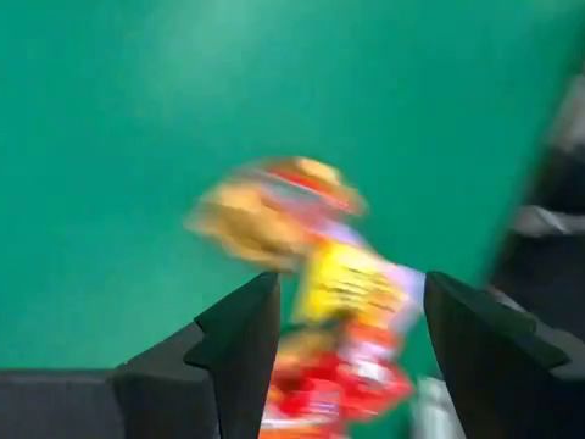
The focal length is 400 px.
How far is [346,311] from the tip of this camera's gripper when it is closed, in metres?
0.147

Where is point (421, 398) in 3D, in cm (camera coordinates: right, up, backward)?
(10.5, -14.6, -31.4)

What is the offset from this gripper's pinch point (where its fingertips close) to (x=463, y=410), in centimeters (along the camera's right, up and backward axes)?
(1.8, -2.1, 2.7)

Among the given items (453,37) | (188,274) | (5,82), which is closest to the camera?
(5,82)

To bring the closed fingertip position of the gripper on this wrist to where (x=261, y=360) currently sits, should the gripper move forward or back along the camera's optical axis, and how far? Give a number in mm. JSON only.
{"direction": "back", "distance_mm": 24}

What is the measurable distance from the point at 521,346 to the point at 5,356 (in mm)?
240

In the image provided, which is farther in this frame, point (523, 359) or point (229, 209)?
point (229, 209)

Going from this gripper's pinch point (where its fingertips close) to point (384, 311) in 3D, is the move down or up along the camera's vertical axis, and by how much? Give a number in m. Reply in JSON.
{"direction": "down", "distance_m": 0.040}

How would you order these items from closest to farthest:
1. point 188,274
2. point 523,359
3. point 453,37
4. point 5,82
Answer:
1. point 523,359
2. point 5,82
3. point 188,274
4. point 453,37

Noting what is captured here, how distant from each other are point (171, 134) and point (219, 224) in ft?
0.180

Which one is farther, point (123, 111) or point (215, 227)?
point (215, 227)

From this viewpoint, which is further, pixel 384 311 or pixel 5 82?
pixel 384 311

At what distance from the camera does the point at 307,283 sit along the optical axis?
0.249 m

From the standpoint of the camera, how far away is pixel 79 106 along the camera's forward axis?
19.9 cm

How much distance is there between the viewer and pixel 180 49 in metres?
0.209

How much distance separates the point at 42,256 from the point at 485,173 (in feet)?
0.971

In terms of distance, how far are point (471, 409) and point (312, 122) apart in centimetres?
19.2

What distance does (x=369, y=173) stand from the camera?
0.262m

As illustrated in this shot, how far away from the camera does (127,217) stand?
21.6 centimetres

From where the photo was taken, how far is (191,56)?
211 millimetres

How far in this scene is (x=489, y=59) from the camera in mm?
278

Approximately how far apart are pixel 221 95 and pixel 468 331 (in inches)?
7.26

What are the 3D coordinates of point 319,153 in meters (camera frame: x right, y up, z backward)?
(0.017, 0.041, -0.247)

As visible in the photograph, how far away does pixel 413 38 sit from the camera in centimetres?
25.4

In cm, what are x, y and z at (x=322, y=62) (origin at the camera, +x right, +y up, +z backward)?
(1.8, 9.4, -23.6)

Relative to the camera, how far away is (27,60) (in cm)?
18.9

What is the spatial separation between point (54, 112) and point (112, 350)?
0.421ft
